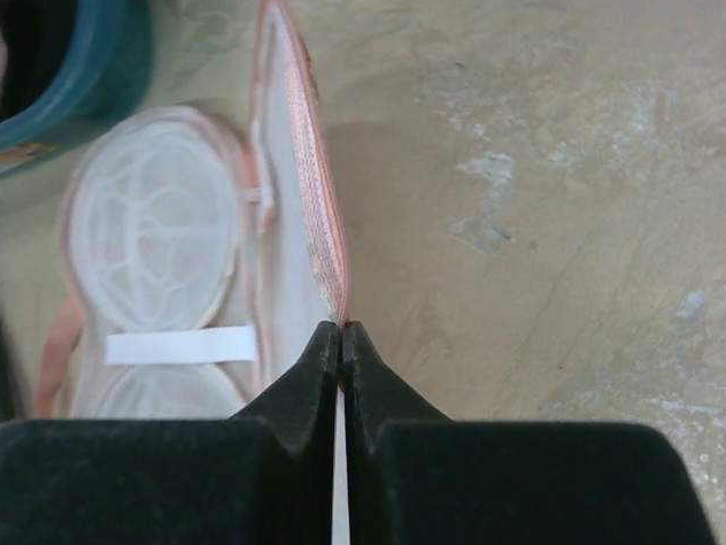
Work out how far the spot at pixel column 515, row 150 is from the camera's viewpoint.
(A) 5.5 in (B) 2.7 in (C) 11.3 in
(C)

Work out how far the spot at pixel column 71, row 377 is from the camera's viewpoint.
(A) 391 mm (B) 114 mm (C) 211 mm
(A)

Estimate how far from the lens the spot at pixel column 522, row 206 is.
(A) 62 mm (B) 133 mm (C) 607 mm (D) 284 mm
(D)

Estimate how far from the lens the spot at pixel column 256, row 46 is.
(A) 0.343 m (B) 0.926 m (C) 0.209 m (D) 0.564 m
(A)

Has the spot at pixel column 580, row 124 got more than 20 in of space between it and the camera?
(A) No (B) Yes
(A)

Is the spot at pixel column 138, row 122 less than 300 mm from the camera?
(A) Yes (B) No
(B)

